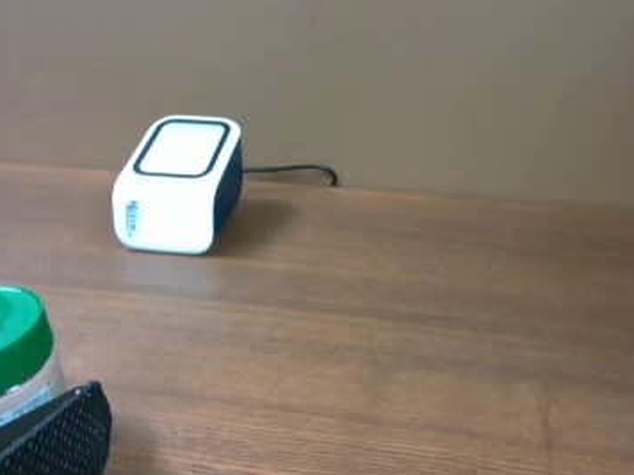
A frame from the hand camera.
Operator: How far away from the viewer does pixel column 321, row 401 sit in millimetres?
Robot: 359 mm
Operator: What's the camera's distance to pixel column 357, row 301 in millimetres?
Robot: 449 mm
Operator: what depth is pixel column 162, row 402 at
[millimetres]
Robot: 365 mm
